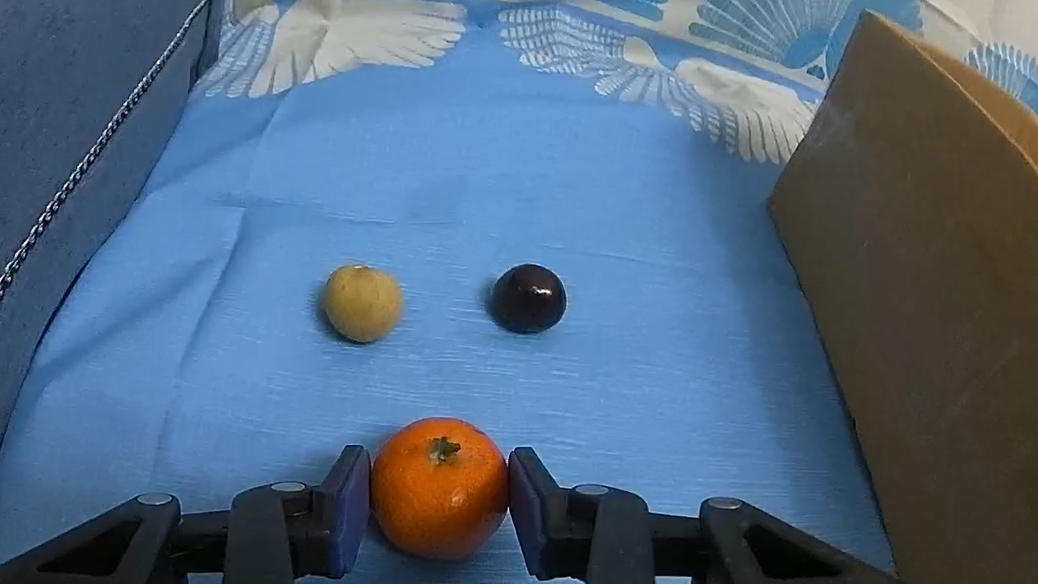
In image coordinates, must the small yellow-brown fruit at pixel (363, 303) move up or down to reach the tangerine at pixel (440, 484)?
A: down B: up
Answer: A: down
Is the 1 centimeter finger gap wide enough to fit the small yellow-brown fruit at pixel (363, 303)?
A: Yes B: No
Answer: B: No
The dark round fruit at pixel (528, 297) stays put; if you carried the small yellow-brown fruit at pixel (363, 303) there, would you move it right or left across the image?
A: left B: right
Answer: B: right
